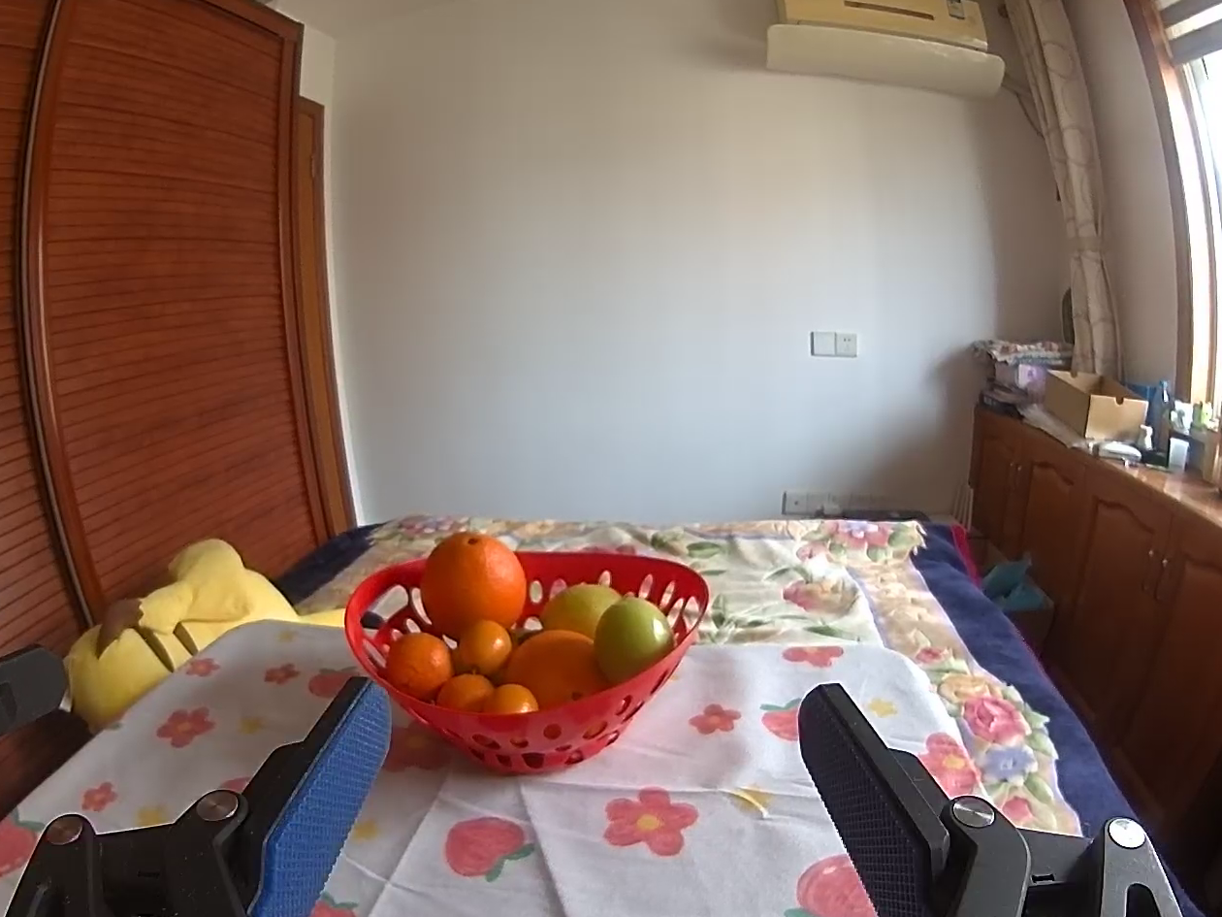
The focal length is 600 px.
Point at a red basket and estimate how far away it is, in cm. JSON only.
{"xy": [548, 739], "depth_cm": 31.6}
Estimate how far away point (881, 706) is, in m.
0.403
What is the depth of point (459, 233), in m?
2.023
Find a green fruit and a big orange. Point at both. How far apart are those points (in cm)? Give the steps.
Green fruit: pixel (634, 635), depth ≈ 34.0 cm
Big orange: pixel (472, 577), depth ≈ 40.3 cm
Difference across the image ≈ 11.0 cm
Depth difference = 40.3 − 34.0 = 6.3 cm
Total distance = √(difference across the image² + depth difference²) = √(11.0² + 6.3²) = 12.7 cm
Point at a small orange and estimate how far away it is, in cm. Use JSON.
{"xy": [418, 666], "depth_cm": 35.3}
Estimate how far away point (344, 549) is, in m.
1.366
